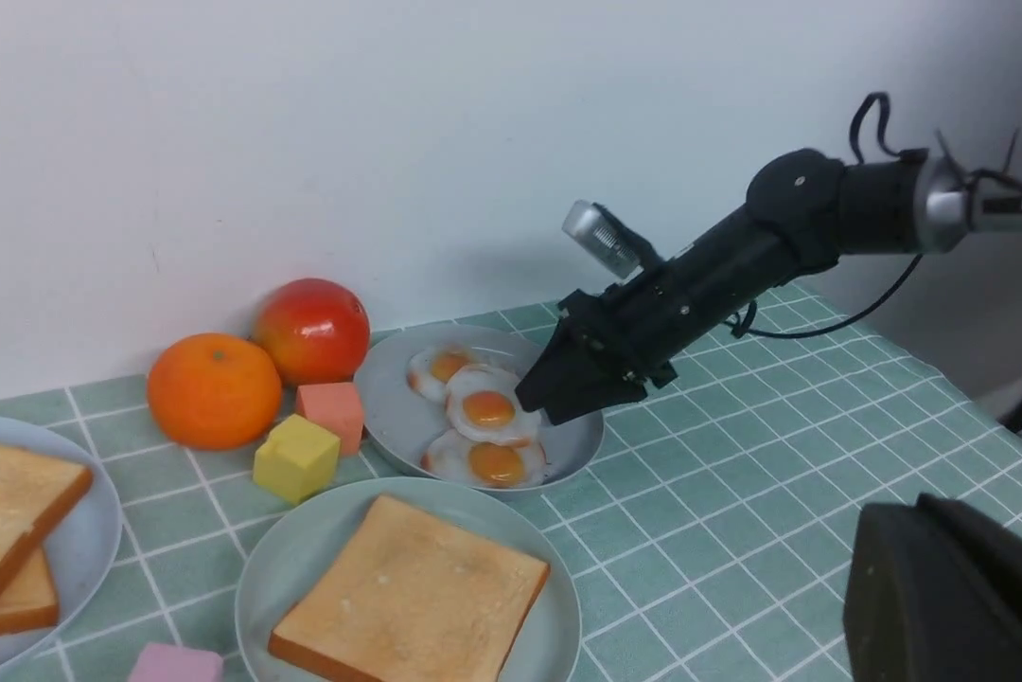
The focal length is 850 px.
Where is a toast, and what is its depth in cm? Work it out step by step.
Position in the image: (410, 617)
Edges: (325, 573), (509, 652)
Size in pixels = √((509 - 325)² + (652 - 573)²) = 200 px
Real size ≈ 11.0 cm
Depth = focal length × real size / size in pixels = 850 × 11.0 / 200 = 46.8 cm
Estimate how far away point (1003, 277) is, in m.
1.44
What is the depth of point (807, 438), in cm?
76.6
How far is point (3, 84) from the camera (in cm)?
43.9
